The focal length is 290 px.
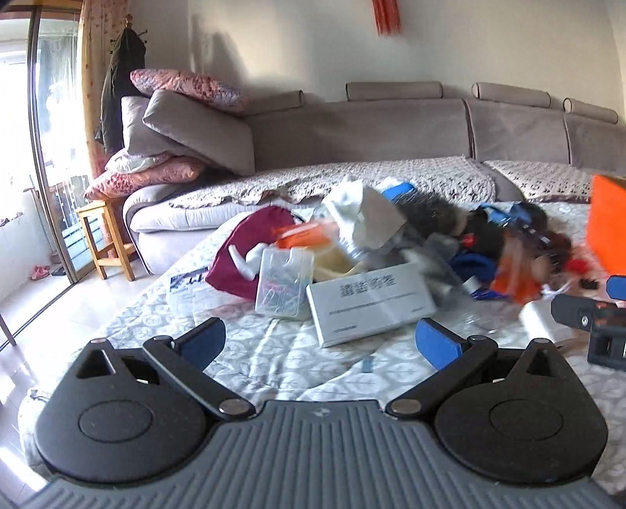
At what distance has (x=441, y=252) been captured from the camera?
24.0 cm

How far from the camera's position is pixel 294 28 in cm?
114.3

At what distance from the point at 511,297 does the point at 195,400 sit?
242 millimetres

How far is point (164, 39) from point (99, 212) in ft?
3.70

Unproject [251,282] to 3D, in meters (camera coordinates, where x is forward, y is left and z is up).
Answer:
(0.250, 0.065, -0.022)

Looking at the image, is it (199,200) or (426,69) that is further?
(426,69)

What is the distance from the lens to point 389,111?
48.09 inches

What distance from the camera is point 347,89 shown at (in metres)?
1.22

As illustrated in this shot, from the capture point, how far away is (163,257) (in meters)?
1.00

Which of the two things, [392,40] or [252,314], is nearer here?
[252,314]

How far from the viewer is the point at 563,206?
0.41 metres

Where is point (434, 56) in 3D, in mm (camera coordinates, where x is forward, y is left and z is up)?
(1119, -531, 988)

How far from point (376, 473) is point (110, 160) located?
1.35 metres

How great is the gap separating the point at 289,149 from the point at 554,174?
1.18 metres

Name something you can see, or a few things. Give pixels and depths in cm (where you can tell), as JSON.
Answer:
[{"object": "patterned cloth", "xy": [274, 360], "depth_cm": 20.1}, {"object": "maroon pouch", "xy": [262, 226], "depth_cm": 28.4}, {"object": "clear plastic case", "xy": [283, 288]}, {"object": "grey sectional sofa", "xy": [371, 133], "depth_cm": 126.8}]

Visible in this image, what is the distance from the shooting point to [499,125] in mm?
1155

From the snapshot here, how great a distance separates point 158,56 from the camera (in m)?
1.25
